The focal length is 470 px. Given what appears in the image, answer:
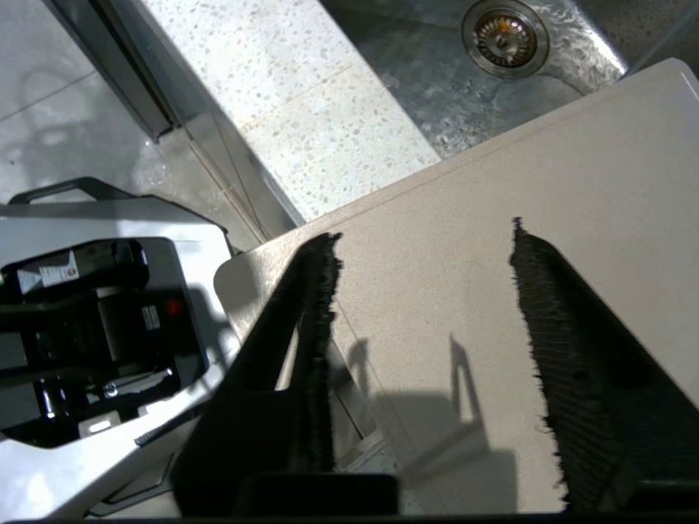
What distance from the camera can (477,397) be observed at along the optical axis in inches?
10.79

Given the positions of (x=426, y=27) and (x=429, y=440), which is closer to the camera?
(x=429, y=440)

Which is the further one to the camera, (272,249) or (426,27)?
(426,27)

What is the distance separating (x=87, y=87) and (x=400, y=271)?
3.754 ft

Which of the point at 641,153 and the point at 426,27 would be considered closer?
the point at 641,153

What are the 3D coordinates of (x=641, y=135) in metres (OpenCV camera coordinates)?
(0.218, -0.094, 0.334)

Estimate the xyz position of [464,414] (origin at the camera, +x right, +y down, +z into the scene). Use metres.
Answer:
(0.068, 0.090, 0.270)

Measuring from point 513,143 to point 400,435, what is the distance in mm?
208

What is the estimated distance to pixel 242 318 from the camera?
0.27m

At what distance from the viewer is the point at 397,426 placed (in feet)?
0.87

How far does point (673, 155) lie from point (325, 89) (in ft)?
0.86

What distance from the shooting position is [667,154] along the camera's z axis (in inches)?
13.03

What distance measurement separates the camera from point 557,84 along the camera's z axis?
561 millimetres

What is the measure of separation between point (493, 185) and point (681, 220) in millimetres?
143

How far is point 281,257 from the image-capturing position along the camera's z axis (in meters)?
0.27

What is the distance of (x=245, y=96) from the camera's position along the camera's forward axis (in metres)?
0.28

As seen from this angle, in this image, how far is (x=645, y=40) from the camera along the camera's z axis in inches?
21.10
